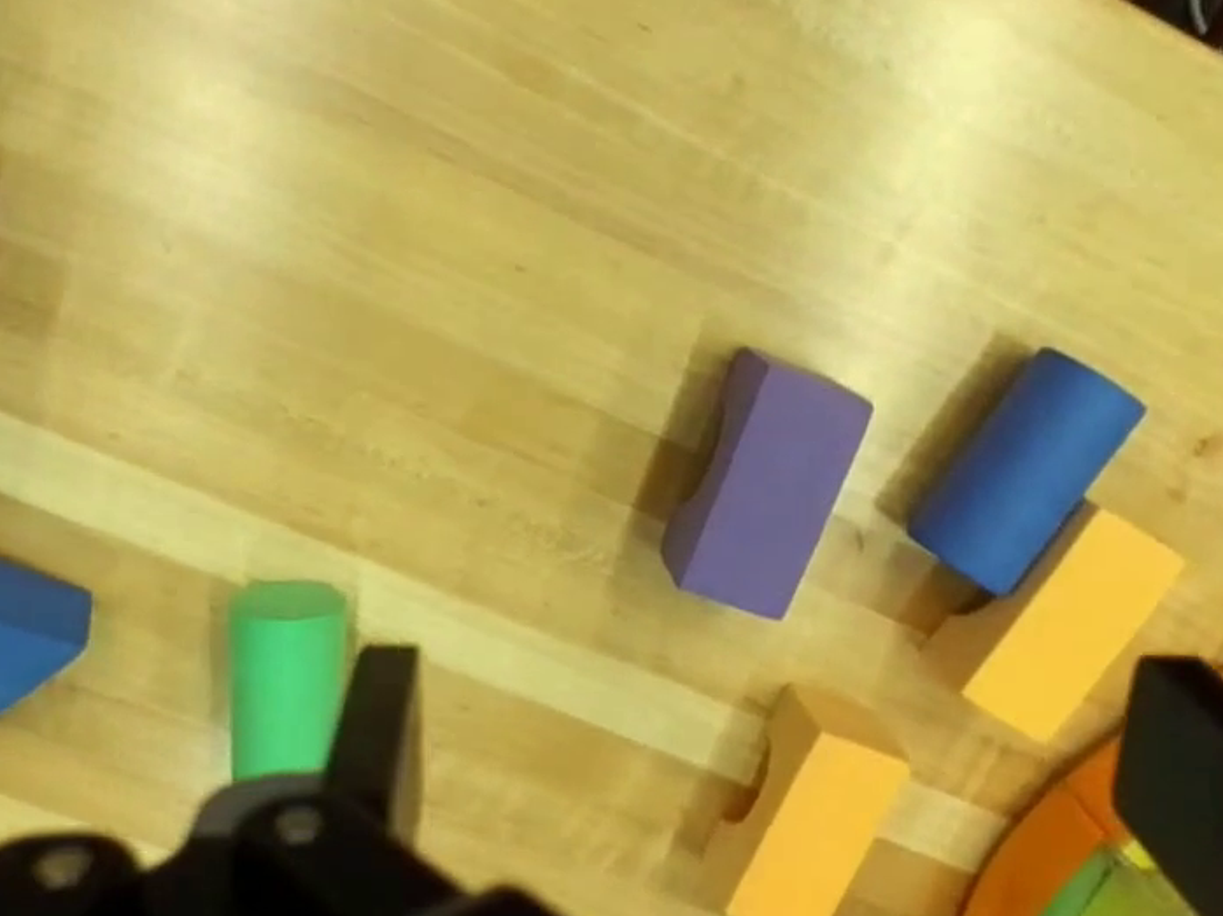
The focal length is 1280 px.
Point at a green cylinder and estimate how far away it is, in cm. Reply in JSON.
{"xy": [286, 682], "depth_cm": 40.9}
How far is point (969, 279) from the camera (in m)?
0.421
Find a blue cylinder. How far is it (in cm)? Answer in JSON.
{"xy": [1025, 470], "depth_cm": 40.7}
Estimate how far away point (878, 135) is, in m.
0.406
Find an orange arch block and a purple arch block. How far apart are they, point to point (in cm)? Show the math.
Orange arch block: at (819, 818), depth ≈ 43.5 cm
Purple arch block: at (768, 487), depth ≈ 39.8 cm
Offset in the image plane ≈ 11.3 cm
Depth offset = 43.5 − 39.8 = 3.7 cm
Total distance = √(offset in the image plane² + depth offset²) = √(11.3² + 3.7²) = 11.9 cm
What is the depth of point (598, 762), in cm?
46.7
